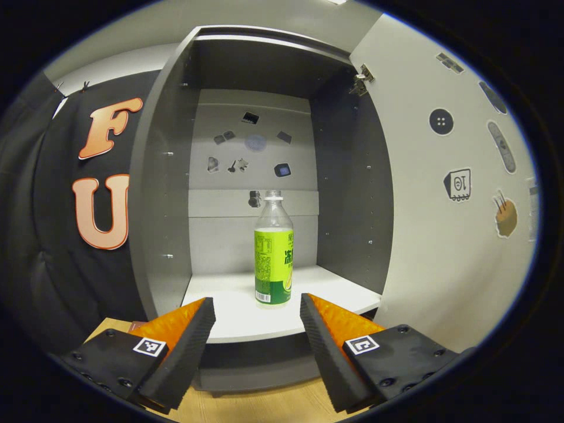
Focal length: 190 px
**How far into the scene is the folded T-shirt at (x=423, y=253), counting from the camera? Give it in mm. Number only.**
no folded T-shirt in view

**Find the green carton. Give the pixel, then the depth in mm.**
no green carton in view

